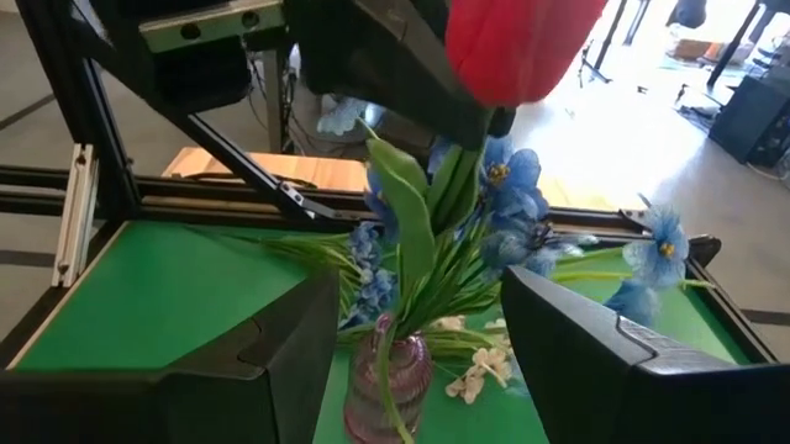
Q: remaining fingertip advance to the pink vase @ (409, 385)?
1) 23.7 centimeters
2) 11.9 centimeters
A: 2)
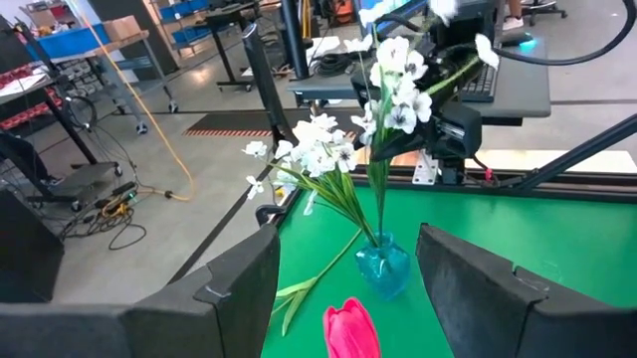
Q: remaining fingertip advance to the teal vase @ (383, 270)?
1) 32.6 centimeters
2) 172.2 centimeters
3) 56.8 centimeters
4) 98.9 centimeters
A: 1)
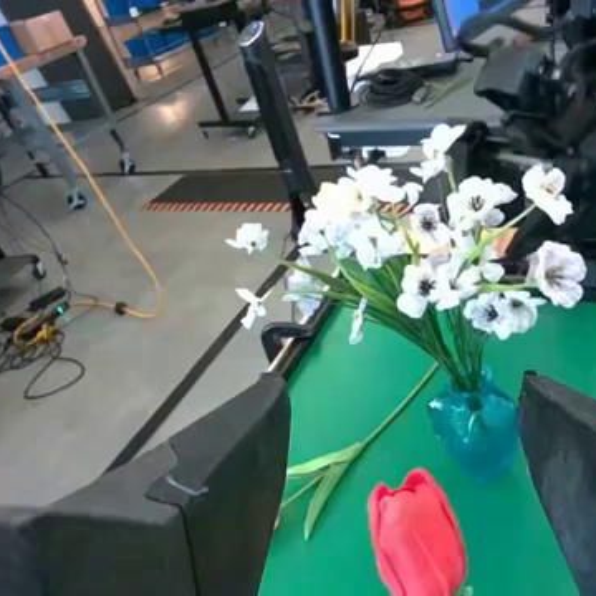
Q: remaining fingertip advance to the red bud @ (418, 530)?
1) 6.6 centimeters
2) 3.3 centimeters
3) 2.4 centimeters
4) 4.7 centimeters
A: 4)
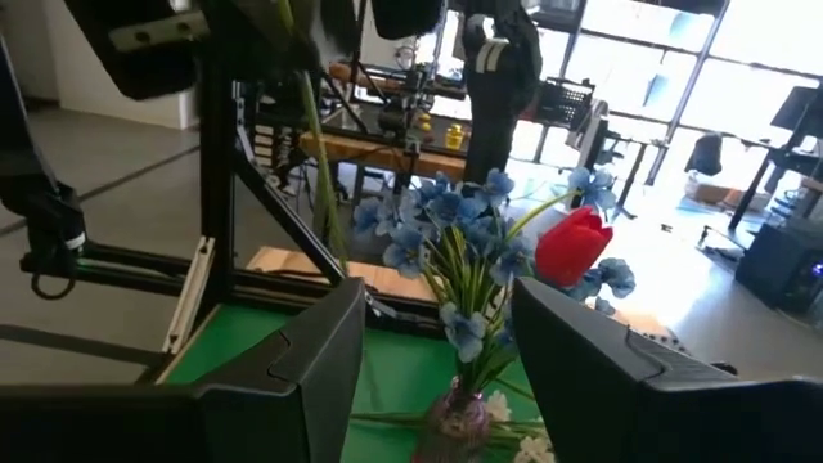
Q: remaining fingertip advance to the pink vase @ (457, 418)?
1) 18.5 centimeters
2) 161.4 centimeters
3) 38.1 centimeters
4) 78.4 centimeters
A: 1)
